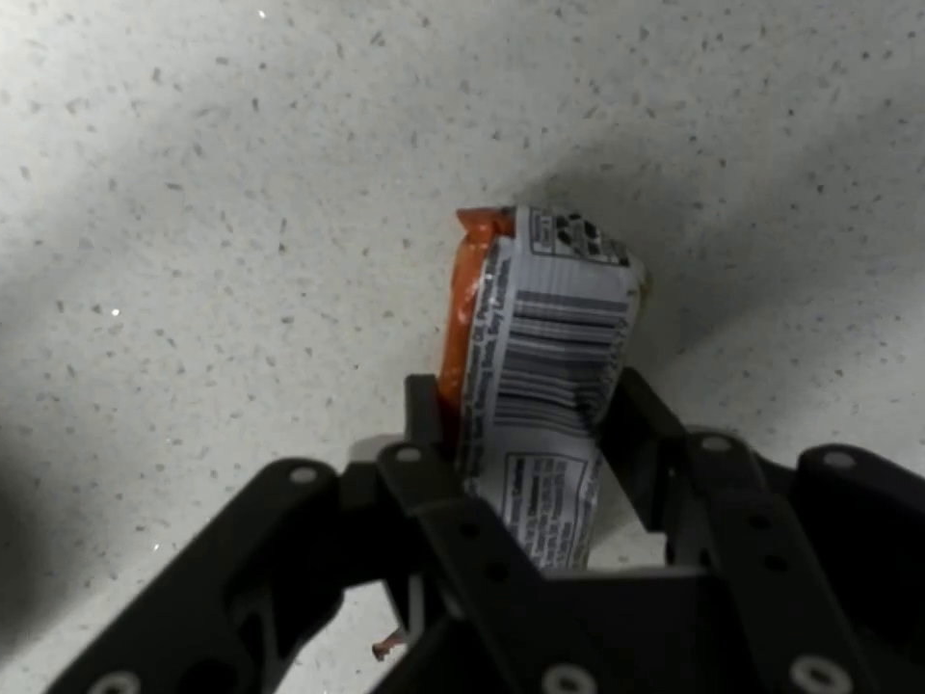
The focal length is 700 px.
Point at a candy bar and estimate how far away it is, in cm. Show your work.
Position in the image: (546, 371)
Edges: (438, 375), (612, 396)
Size in pixels = √((612 − 438)² + (396 − 375)²) = 175 px
Actual size ≈ 3.8 cm
Depth = focal length × actual size ÷ size in pixels = 700 × 3.8 ÷ 175 = 15.2 cm
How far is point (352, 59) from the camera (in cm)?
17.3
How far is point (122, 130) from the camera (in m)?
0.172
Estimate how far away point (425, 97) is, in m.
0.178
